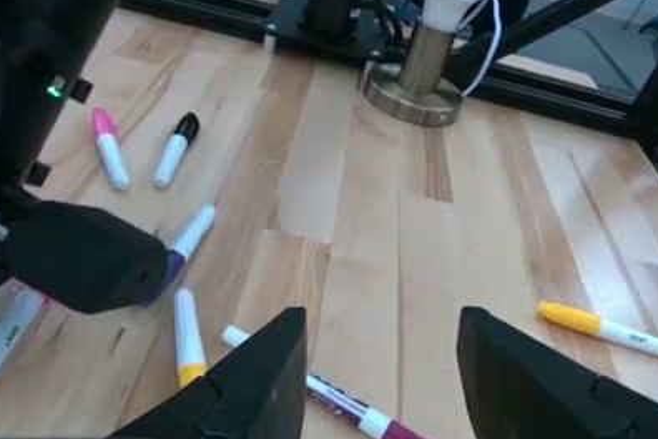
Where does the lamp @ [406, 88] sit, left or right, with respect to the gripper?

right

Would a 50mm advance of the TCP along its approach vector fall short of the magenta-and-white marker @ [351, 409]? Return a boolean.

true

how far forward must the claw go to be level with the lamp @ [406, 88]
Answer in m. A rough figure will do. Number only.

0.44

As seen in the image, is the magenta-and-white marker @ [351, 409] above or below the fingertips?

below

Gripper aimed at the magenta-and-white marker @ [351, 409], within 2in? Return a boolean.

false

